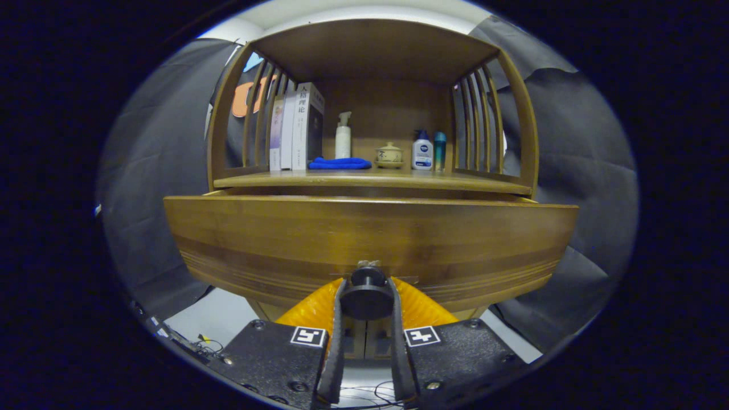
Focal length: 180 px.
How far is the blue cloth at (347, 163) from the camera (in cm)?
44.4
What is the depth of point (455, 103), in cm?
46.3
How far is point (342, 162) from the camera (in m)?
0.425
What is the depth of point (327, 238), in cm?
13.7
